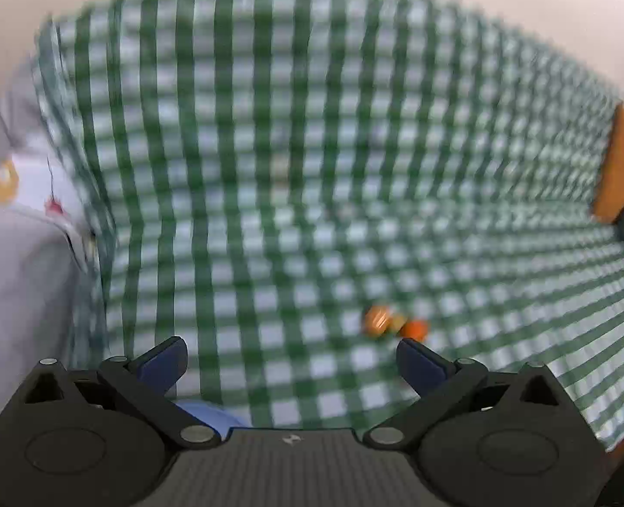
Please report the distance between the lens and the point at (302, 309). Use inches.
Roughly 18.8 in
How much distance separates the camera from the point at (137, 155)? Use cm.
Roughly 46.7 cm
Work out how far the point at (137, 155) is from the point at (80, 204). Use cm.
Roughly 12.8 cm
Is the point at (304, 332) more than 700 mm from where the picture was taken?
Nope
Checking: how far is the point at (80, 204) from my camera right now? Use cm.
Roughly 42.8 cm
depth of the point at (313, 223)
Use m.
Roughly 0.582 m
